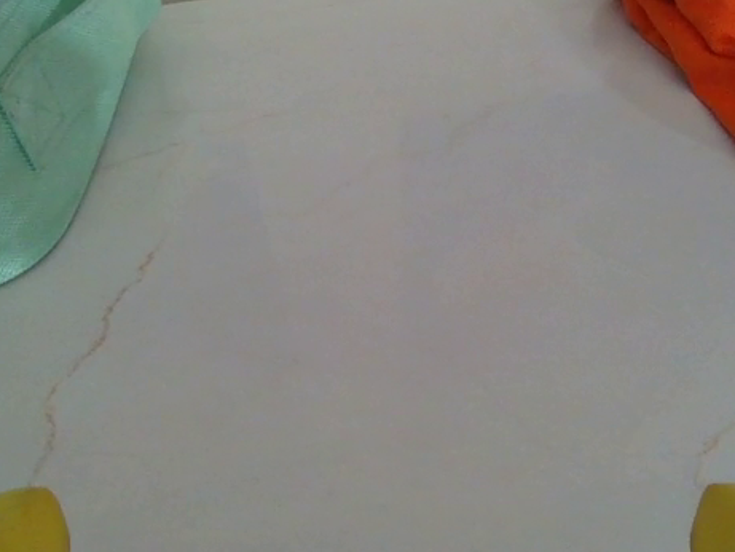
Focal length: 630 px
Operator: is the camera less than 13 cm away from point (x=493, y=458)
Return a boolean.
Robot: False
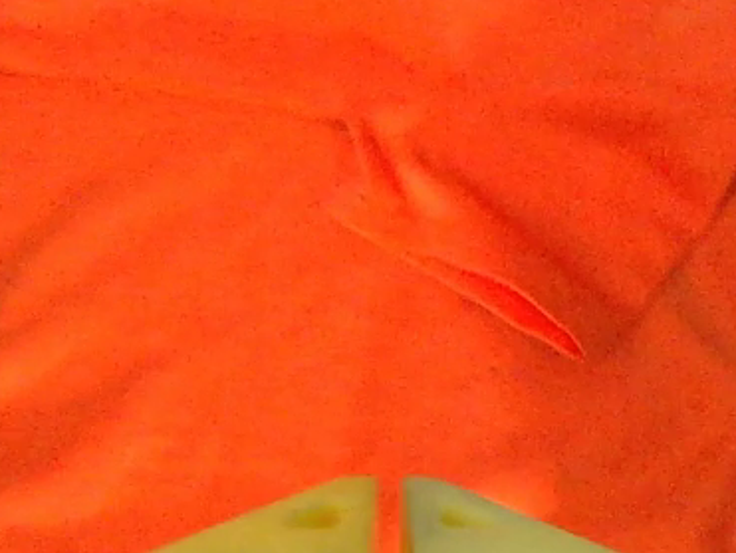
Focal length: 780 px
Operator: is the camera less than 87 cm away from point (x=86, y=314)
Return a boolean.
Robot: True
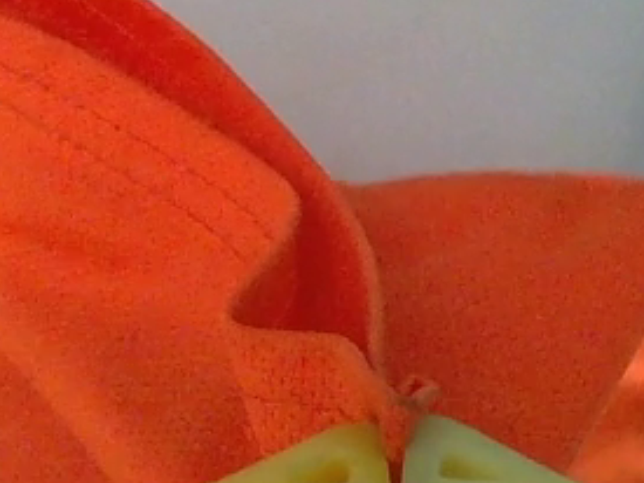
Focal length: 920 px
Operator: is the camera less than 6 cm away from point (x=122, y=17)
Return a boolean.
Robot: False
